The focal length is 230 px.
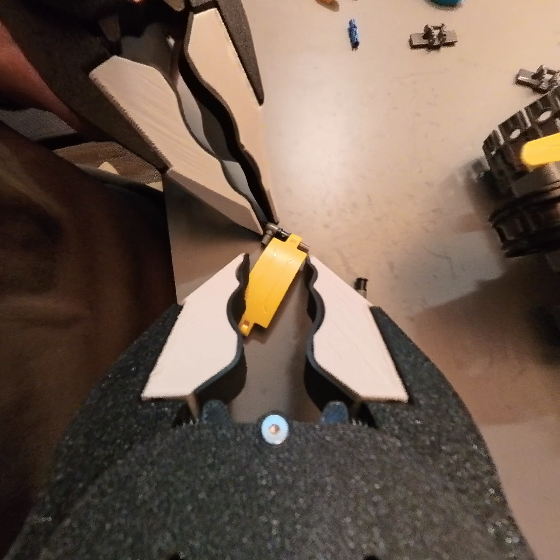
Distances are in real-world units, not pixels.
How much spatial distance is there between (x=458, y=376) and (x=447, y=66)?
241mm

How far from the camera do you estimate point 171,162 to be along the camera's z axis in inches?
4.43

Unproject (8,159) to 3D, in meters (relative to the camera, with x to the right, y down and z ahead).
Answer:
(-0.152, -0.068, 0.132)

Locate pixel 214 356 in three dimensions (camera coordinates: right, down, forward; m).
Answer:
(-0.020, 0.024, 0.073)

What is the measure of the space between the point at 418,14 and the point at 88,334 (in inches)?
14.08

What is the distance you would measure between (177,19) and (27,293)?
0.498 ft

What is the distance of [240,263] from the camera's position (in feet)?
0.397

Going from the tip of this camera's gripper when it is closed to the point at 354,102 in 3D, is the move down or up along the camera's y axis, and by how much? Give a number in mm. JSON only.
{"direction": "up", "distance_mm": 125}

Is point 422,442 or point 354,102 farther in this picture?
point 354,102

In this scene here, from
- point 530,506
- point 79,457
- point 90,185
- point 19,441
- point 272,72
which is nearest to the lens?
point 79,457

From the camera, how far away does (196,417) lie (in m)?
0.065

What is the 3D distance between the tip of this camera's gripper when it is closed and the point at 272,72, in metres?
0.160

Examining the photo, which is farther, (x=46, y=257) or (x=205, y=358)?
(x=46, y=257)

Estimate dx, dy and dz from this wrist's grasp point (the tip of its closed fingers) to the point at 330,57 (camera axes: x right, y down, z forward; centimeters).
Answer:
(4.2, -17.0, 4.2)

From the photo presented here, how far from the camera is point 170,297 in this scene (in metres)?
0.158

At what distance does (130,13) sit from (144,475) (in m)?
0.158

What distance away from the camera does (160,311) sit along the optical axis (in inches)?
6.06

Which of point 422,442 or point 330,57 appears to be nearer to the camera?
point 422,442

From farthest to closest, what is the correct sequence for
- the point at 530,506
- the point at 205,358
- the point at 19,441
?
1. the point at 530,506
2. the point at 19,441
3. the point at 205,358

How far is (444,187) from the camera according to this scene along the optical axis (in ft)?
0.555

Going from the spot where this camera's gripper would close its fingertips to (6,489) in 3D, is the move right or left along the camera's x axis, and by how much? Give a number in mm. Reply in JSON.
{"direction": "left", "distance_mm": 115}

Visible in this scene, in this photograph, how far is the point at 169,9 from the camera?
10.0 centimetres

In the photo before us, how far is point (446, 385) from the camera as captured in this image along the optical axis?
6.5 centimetres

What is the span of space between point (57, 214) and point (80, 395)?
0.348ft

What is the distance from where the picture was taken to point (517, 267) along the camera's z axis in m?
0.156

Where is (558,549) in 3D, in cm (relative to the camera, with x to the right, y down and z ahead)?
(14.6, 14.1, 12.3)

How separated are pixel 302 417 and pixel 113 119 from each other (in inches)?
6.81
